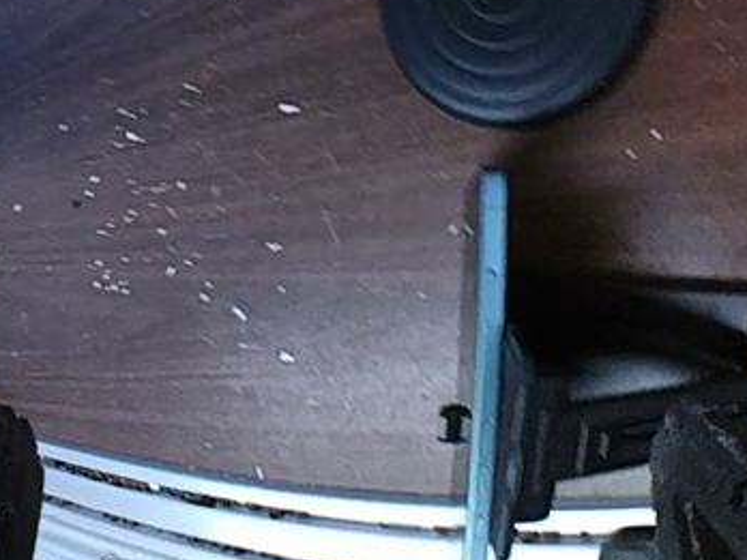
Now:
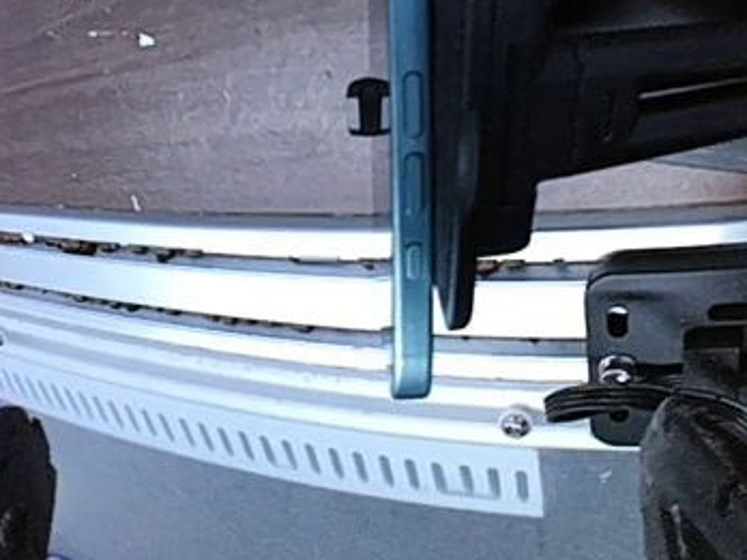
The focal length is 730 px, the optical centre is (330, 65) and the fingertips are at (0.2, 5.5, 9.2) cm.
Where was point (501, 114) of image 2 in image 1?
[535, 447]
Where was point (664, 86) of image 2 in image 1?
[641, 426]
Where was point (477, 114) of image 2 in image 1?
[522, 448]
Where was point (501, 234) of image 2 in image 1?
[533, 512]
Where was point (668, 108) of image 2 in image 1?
[640, 439]
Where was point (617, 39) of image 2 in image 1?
[612, 401]
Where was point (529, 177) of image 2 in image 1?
[549, 478]
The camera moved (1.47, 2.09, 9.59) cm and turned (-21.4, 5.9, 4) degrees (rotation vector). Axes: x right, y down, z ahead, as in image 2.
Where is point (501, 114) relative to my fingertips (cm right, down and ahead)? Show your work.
Match in image 1: (535, 447)
Lens distortion: too large to triangulate
Depth by eye: about 11.2 cm
Right of the camera = (x - centre x) * depth / focal length = (501 - 330) * 11.2 / 730 = 2.6 cm
Down from the camera = (y - centre y) * depth / focal length = (114 - 65) * 11.2 / 730 = 0.8 cm
From the fingertips = (right, down, depth) - fingertips = (2.6, 0.8, 11.2) - (0.2, 5.5, 9.2) = (2.4, -4.7, 2.0) cm
Between the fingers? no
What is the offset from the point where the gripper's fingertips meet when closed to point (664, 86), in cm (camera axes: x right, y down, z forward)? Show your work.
Match in image 1: (641, 426)
Lens distortion: too large to triangulate
Depth by eye: about 12.5 cm
Right of the camera: about 6.2 cm
Down from the camera: about 0.4 cm
From the fingertips = (right, down, depth) - fingertips = (6.2, 0.4, 12.5) - (0.2, 5.5, 9.2) = (6.0, -5.1, 3.3) cm
Between the fingers? no
